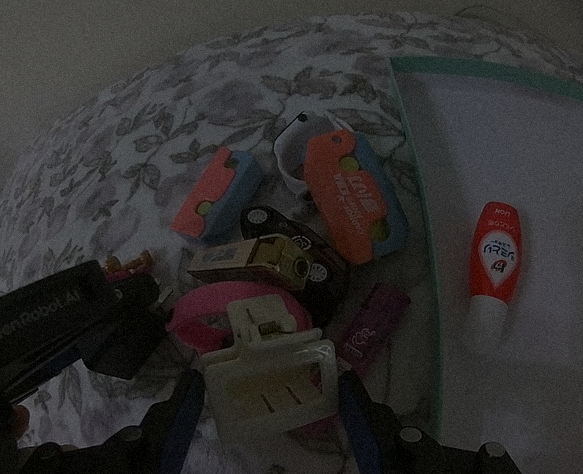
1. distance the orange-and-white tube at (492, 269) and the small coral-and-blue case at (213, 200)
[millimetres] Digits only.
161
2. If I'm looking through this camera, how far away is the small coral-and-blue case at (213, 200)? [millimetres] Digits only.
186
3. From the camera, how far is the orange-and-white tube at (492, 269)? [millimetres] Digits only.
117
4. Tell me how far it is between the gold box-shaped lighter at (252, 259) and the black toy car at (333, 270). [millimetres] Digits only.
37
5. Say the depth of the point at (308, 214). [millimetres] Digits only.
184
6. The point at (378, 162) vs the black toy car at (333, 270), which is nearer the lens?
black toy car at (333, 270)
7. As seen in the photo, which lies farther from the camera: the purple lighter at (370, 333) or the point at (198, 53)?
point at (198, 53)
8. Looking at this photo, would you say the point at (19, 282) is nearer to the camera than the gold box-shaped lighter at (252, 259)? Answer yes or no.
No.
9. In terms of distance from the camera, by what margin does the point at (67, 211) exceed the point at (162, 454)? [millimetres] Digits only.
229
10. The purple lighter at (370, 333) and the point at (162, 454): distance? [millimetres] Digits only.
103
